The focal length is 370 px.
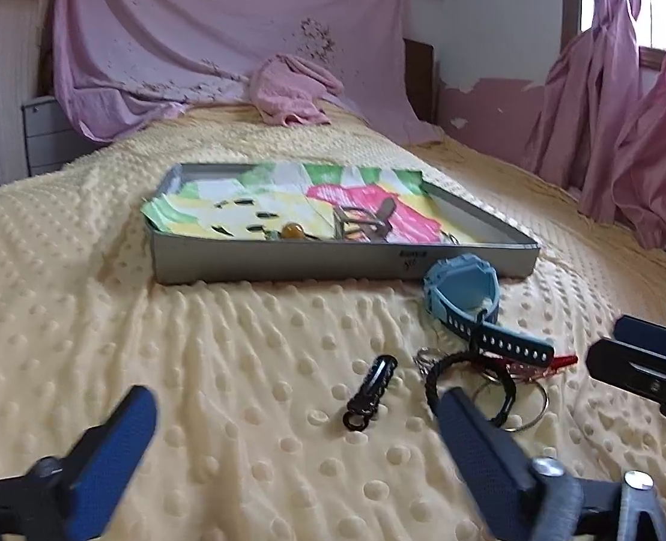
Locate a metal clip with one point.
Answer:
(366, 218)

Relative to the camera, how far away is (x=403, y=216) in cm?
44.4

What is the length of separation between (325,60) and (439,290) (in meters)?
1.651

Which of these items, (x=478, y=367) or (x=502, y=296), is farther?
(x=502, y=296)

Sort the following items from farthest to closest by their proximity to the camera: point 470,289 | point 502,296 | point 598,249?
point 598,249 → point 502,296 → point 470,289

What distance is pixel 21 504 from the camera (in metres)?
0.040

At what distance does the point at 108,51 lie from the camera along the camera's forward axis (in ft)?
3.518

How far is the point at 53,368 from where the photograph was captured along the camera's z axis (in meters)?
0.136

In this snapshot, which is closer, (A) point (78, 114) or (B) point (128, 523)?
(B) point (128, 523)

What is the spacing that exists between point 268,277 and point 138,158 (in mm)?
390

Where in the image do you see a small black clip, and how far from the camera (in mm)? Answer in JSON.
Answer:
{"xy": [370, 391], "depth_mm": 176}

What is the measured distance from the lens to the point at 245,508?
0.372 ft

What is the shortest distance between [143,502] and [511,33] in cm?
176.5

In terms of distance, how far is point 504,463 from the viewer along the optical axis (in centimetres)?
6.8

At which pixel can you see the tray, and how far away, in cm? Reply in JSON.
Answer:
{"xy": [278, 264], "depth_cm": 23.8}

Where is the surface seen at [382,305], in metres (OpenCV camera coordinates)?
(0.033, 0.023, 0.239)

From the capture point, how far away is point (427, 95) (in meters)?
1.769

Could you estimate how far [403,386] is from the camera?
186mm

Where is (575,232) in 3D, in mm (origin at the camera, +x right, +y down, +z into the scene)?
(573, -96, 732)

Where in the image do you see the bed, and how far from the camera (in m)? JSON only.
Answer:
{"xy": [62, 322], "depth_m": 0.165}

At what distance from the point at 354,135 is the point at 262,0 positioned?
0.998 metres

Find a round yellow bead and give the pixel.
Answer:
(293, 230)
